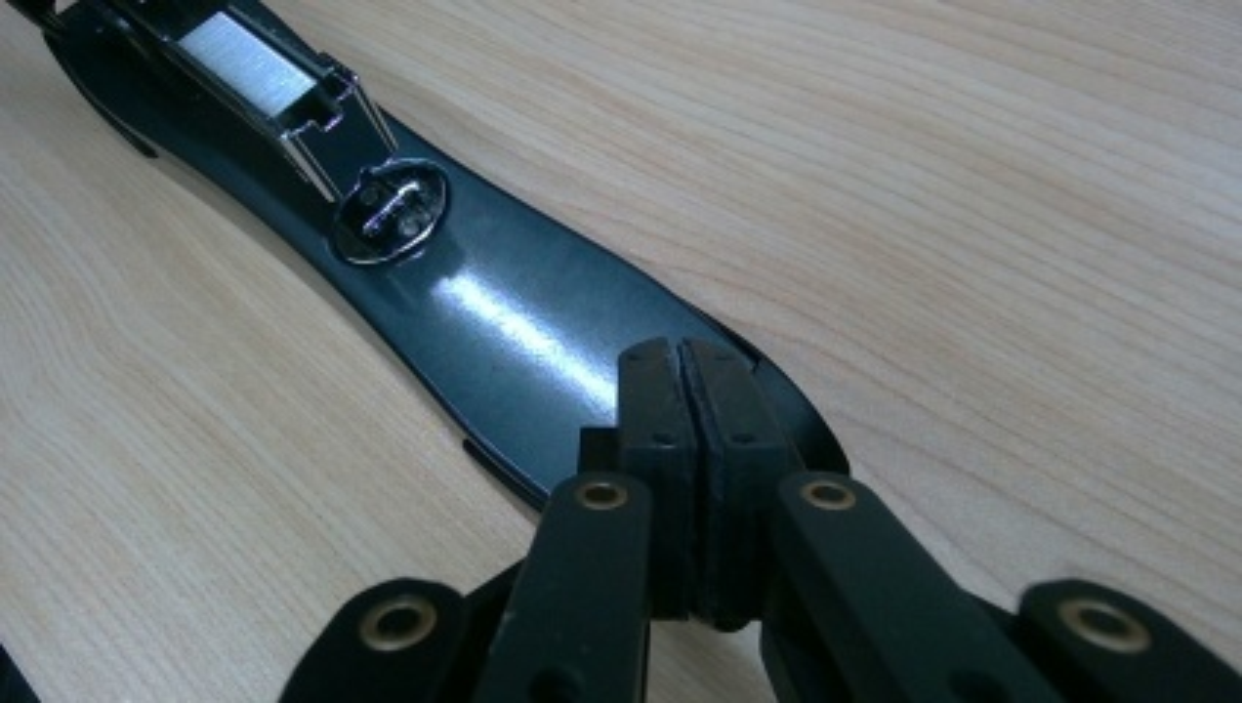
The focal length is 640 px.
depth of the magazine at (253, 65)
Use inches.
4.9 inches.

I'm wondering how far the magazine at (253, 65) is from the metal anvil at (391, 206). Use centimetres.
3.6 centimetres.

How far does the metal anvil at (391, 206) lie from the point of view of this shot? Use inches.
5.5 inches.

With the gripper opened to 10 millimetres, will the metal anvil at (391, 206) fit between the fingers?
No.

